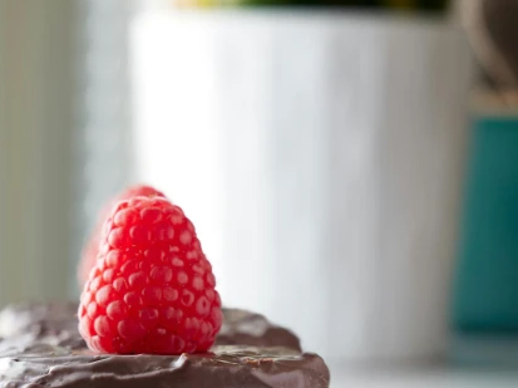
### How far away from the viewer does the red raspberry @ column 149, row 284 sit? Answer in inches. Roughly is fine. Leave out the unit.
13

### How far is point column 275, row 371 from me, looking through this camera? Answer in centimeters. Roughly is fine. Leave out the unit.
33

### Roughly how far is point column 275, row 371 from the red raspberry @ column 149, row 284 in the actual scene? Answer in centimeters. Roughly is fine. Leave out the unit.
2

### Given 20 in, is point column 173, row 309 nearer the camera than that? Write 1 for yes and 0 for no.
1

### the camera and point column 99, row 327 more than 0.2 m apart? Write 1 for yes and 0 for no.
1

